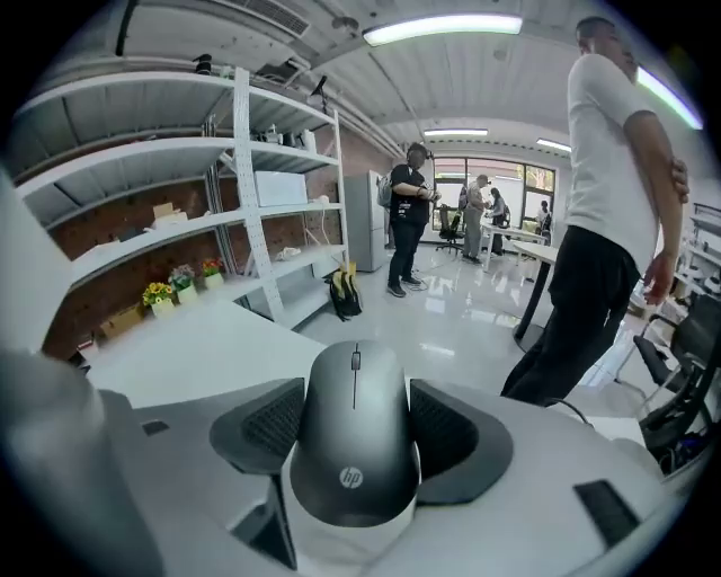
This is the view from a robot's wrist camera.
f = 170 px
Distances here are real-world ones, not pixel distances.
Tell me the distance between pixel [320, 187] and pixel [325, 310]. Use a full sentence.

Pixel [325, 310] lies at a distance from pixel [320, 187] of about 6 ft.

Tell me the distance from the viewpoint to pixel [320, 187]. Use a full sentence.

The distance from the camera to pixel [320, 187] is 7 ft.

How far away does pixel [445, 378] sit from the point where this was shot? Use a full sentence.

The distance from the camera to pixel [445, 378] is 3 ft.

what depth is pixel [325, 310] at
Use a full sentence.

The camera sees pixel [325, 310] at a depth of 6 ft.

